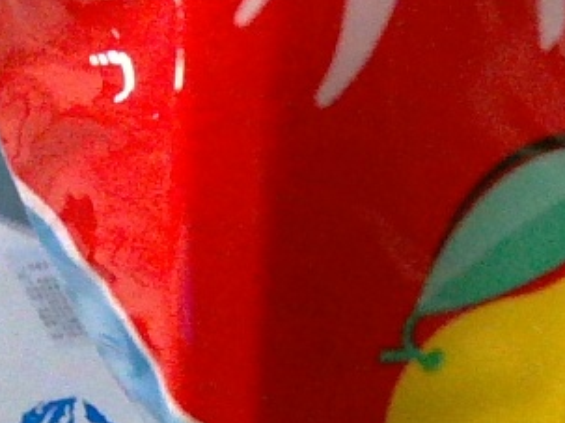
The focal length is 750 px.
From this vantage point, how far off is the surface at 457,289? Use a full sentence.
From the viewpoint of this photo, the surface at 457,289 is 60 millimeters away.
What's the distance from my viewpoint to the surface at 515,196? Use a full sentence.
The picture puts the surface at 515,196 at a depth of 59 millimeters.
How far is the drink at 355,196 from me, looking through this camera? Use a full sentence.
The camera is separated from the drink at 355,196 by 58 millimeters.
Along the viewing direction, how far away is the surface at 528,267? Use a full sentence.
Looking through the camera, the surface at 528,267 is about 60 millimeters away.
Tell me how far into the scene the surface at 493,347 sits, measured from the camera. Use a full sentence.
The surface at 493,347 has a depth from the camera of 61 millimeters.
